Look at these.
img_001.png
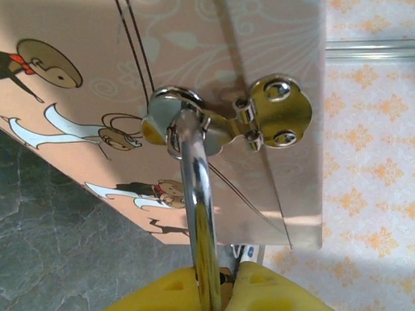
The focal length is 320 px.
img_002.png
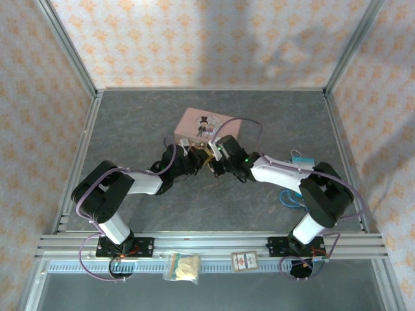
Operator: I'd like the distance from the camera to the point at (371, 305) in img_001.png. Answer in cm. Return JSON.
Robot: {"result_cm": 59.2}
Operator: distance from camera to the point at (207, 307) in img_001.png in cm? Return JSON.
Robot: {"result_cm": 6.6}
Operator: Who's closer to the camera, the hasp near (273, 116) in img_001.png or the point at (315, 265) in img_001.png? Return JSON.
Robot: {"result": "hasp near (273, 116) in img_001.png"}
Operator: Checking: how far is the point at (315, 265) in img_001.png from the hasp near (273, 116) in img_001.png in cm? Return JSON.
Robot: {"result_cm": 65.3}
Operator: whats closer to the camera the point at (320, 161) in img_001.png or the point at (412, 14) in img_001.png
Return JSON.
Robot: {"result": "point at (320, 161) in img_001.png"}
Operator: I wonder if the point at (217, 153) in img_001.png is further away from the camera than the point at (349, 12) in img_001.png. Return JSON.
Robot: {"result": false}
